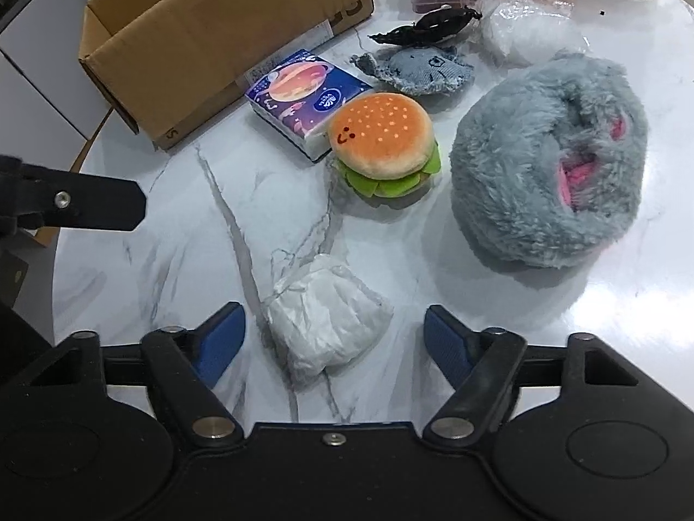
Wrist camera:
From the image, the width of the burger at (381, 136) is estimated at 1.8 inches.
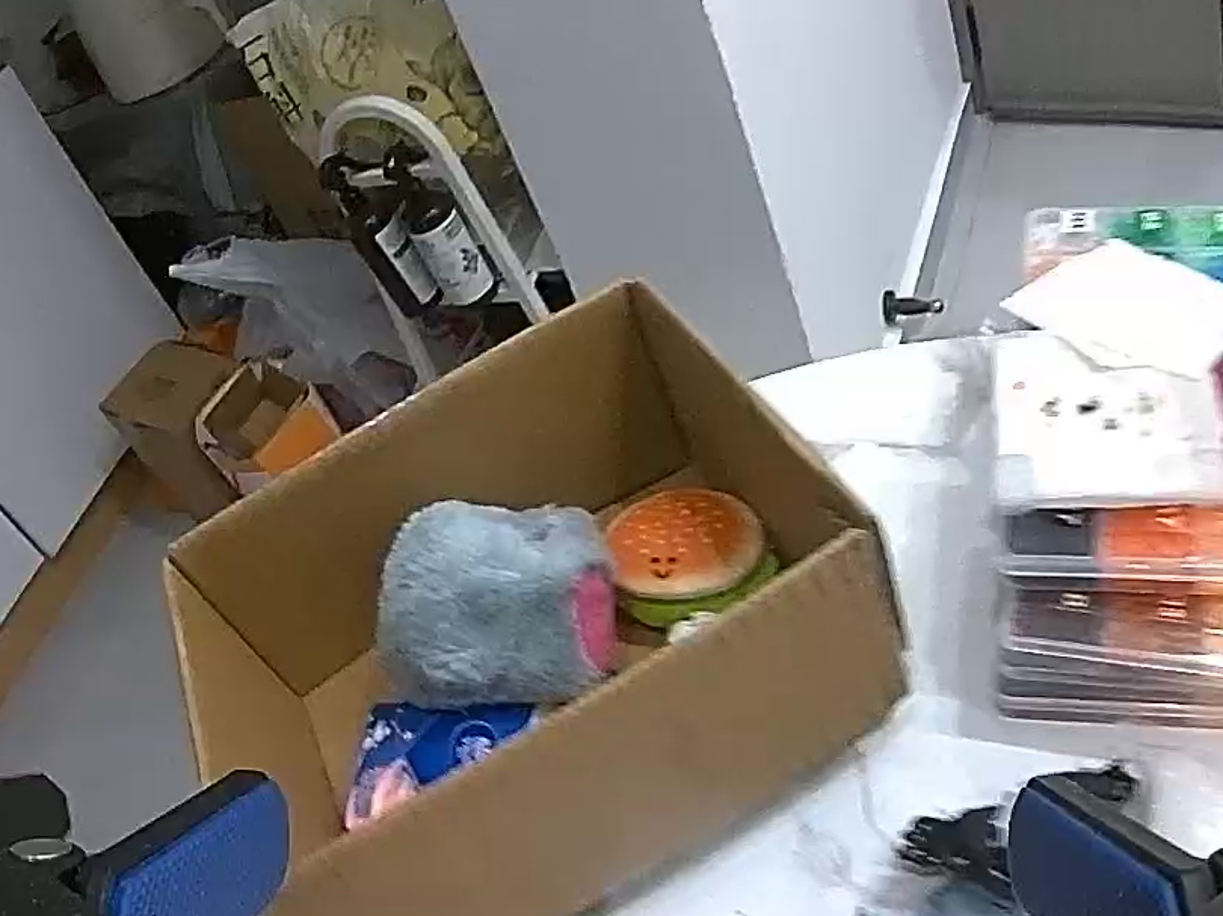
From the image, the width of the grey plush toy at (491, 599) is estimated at 3.0 inches.
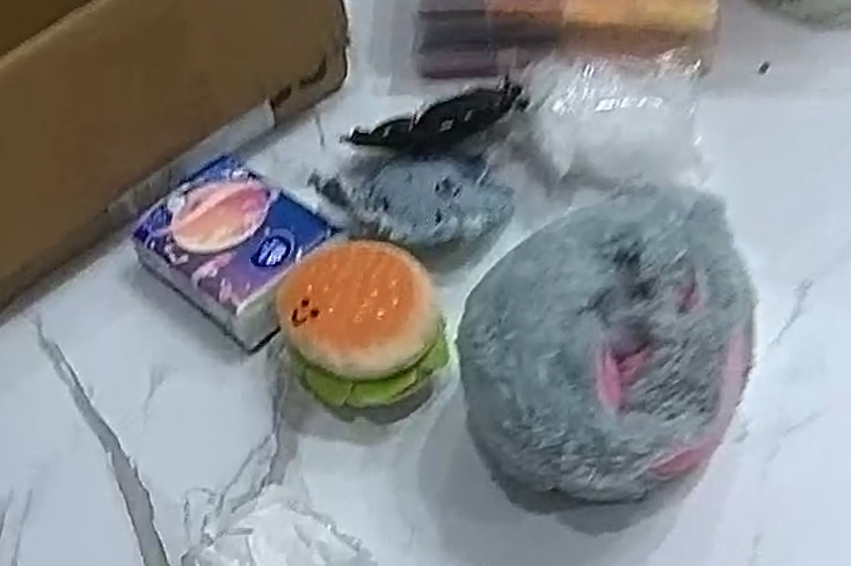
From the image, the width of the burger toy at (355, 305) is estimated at 1.9 inches.
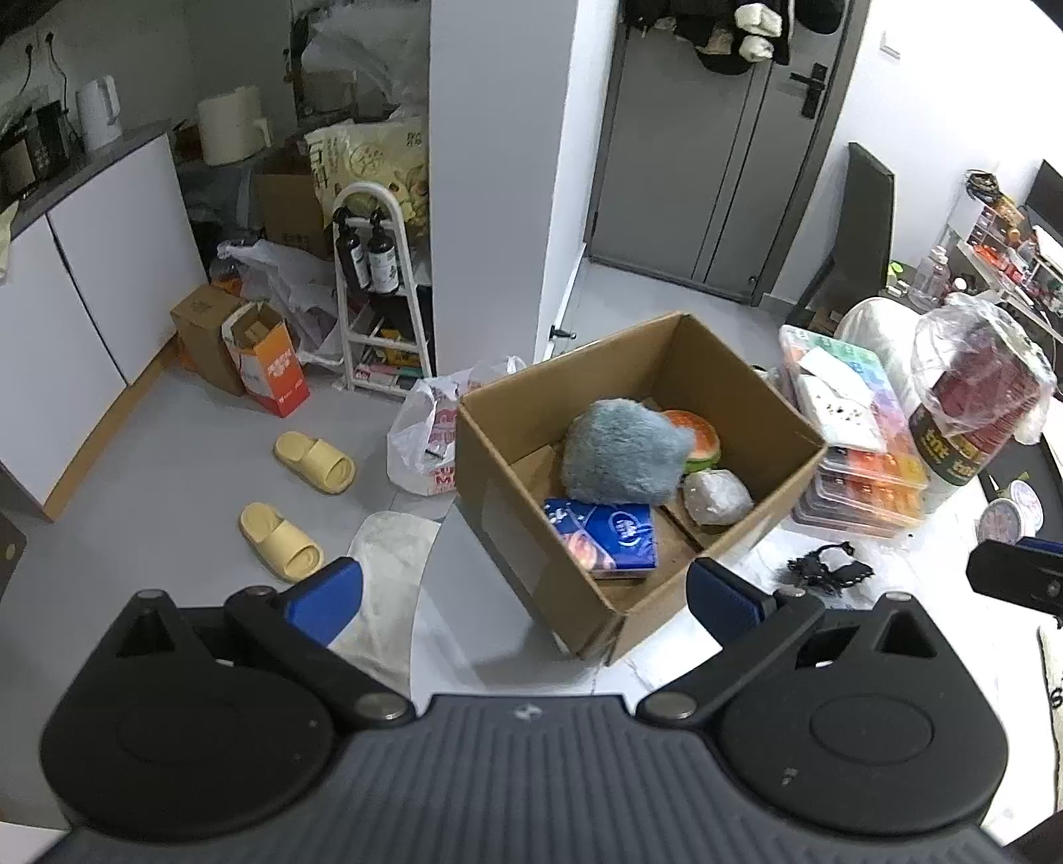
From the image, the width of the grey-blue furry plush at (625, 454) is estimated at 3.1 inches.
